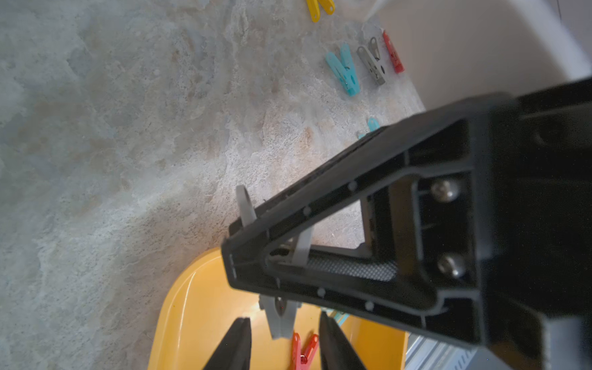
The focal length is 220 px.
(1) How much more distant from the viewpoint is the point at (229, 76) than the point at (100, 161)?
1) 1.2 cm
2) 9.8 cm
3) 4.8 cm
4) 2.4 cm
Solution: 3)
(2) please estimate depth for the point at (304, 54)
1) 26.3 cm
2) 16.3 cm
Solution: 1)
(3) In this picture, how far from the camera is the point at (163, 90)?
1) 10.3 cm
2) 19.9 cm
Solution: 2)
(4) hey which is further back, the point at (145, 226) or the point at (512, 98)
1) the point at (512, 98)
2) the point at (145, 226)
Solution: 2)
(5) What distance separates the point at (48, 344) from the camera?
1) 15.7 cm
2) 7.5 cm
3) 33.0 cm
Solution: 1)
